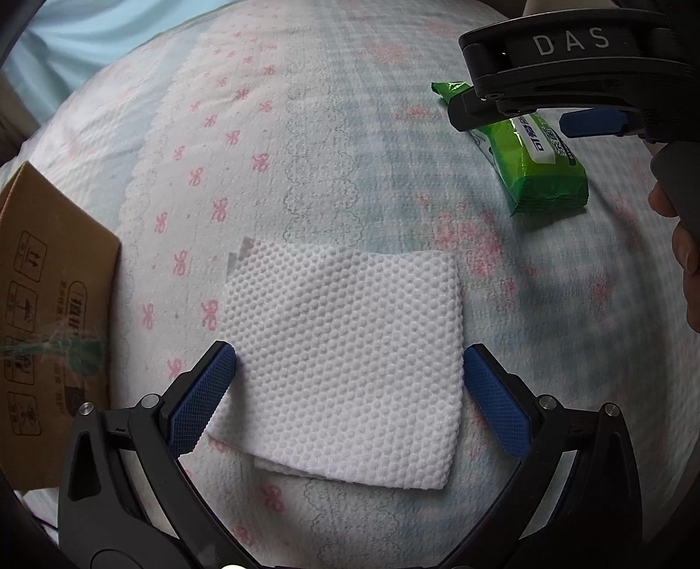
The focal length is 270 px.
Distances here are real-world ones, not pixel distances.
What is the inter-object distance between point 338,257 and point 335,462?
0.288 feet

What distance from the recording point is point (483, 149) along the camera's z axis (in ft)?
0.476

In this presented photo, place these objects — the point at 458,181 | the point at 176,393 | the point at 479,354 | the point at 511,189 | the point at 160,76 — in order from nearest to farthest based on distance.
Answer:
the point at 176,393 < the point at 479,354 < the point at 511,189 < the point at 458,181 < the point at 160,76

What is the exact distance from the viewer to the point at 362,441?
8.7 cm

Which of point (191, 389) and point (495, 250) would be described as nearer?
point (191, 389)

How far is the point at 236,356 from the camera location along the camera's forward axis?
0.361 ft

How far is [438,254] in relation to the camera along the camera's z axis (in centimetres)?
11.7

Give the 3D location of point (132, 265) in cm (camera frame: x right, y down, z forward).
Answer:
(-14.3, -0.1, 13.4)

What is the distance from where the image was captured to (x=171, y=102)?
0.622ft

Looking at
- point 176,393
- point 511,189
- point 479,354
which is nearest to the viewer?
point 176,393

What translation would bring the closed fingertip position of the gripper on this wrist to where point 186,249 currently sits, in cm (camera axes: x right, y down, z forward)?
(-9.5, -4.5, 0.4)

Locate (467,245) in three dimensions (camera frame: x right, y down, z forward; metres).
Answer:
(0.058, -0.011, 0.126)

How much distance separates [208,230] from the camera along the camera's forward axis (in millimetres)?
138

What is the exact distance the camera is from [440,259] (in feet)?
0.379

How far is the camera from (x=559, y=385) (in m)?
0.097

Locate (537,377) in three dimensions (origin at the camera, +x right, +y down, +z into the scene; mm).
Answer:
(91, 53, 100)

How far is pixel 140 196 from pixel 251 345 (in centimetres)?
15.0

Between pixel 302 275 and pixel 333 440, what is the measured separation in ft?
0.237

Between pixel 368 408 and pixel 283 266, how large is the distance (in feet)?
0.239

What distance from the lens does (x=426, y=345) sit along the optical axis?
0.101 m

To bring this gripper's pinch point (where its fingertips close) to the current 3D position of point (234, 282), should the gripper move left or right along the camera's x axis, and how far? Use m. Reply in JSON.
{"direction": "left", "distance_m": 0.057}

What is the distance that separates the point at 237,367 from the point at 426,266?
0.315 ft

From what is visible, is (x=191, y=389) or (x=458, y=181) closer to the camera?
(x=191, y=389)

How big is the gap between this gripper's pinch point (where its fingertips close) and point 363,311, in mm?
26

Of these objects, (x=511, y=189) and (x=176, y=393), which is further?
(x=511, y=189)

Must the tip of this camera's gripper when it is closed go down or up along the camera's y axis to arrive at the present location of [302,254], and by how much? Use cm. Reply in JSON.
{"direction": "up", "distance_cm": 4.1}

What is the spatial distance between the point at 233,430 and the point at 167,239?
4.59 inches
